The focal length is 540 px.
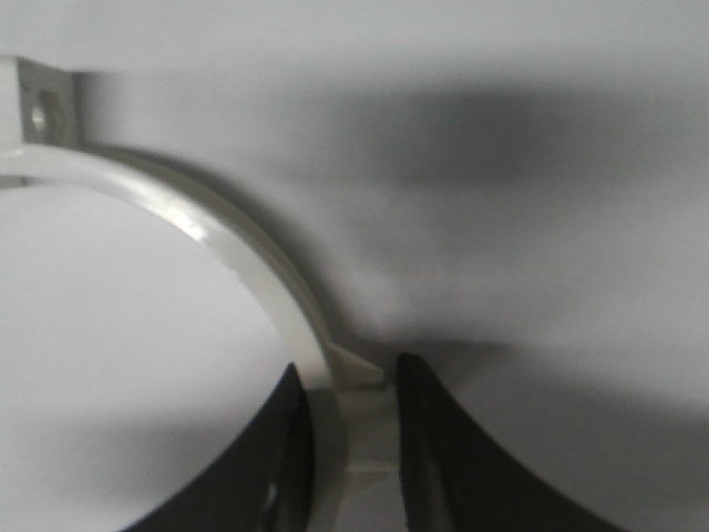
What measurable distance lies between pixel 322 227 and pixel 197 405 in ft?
0.159

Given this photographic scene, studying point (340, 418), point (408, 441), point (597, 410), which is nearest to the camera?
point (408, 441)

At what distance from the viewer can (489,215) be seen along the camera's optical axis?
0.377 ft

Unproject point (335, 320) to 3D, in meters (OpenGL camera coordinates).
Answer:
(-0.003, -0.015, -0.118)

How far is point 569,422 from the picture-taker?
122mm

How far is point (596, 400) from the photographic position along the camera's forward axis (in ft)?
0.398

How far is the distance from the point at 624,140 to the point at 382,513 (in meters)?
0.097

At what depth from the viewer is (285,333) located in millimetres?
98

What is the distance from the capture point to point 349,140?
11.2 centimetres

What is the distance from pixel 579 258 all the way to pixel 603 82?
0.118ft

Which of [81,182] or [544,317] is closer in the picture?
[81,182]

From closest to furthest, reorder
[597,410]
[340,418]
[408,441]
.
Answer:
[408,441]
[340,418]
[597,410]

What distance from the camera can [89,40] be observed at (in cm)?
10.9

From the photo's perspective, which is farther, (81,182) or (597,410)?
(597,410)

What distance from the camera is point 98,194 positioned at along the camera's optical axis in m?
0.113

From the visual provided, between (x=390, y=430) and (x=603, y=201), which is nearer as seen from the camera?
(x=390, y=430)

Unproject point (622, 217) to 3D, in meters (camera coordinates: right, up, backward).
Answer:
(0.057, 0.007, -0.115)

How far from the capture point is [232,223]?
0.315 feet

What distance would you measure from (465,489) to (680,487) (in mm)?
86

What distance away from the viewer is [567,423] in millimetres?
122

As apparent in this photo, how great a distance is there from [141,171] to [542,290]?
3.29 inches

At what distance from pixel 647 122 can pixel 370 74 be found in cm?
5.7

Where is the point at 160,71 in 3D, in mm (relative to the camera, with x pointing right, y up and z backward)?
(-38, 36, -110)
